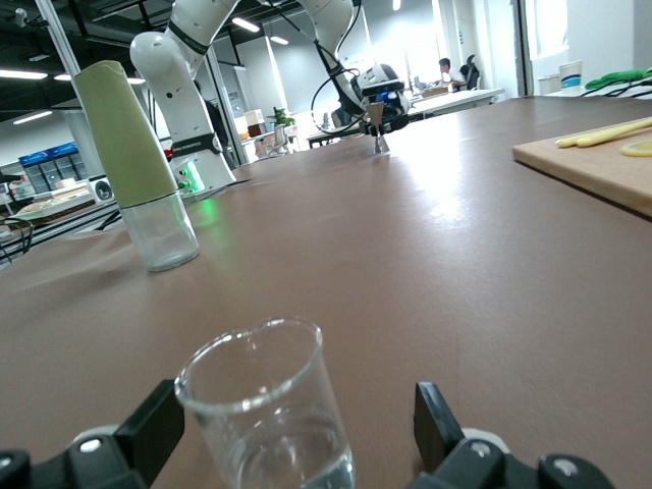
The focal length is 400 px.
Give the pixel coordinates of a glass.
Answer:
(267,404)

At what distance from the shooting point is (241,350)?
7.64 inches

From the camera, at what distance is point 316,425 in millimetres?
167

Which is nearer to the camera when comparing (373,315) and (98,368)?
(373,315)

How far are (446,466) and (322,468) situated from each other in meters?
0.069

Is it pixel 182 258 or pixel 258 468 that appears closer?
pixel 258 468

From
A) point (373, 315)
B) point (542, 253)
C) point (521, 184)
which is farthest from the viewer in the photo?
point (521, 184)

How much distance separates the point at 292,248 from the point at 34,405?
0.256 m

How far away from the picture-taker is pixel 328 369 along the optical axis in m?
0.214

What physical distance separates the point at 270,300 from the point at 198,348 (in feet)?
0.229

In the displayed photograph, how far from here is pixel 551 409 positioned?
0.506 ft

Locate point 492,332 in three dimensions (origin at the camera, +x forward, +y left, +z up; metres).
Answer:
(0.208, -0.087, -0.046)

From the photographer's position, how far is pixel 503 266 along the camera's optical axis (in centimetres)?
27.3

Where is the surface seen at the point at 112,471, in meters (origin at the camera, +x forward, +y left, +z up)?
(0.090, 0.050, -0.052)

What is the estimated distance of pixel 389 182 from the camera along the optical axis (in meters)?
0.625

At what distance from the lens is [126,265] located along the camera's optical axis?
0.540m

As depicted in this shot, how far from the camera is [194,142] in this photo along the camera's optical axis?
1.009 meters

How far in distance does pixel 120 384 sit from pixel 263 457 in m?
0.149
